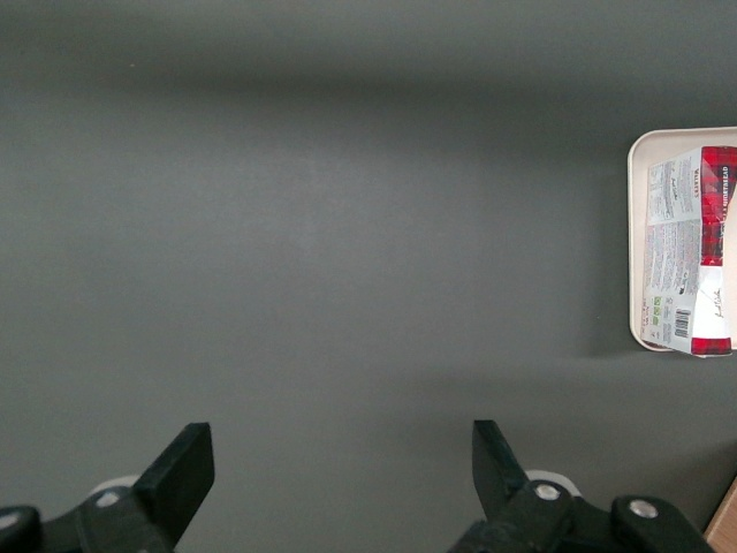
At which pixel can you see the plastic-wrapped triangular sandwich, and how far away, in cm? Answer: Plastic-wrapped triangular sandwich not found.
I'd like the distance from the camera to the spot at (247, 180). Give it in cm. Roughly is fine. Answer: 57 centimeters.
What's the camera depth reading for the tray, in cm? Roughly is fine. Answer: 54 centimeters.
